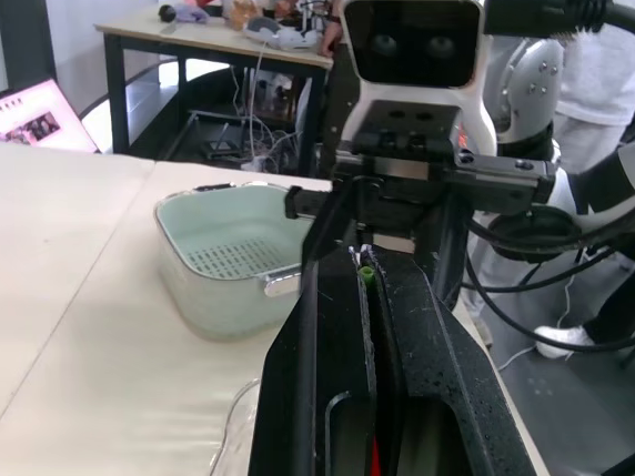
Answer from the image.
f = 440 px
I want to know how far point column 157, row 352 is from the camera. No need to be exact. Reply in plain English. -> It's about 36 centimetres away.
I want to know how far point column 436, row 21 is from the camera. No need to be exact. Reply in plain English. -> It's about 13 centimetres away.
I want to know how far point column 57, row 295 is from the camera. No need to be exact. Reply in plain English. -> It's about 39 centimetres away.
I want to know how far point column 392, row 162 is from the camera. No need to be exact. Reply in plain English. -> It's about 15 centimetres away.
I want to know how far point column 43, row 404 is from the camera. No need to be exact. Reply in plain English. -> It's about 31 centimetres away.
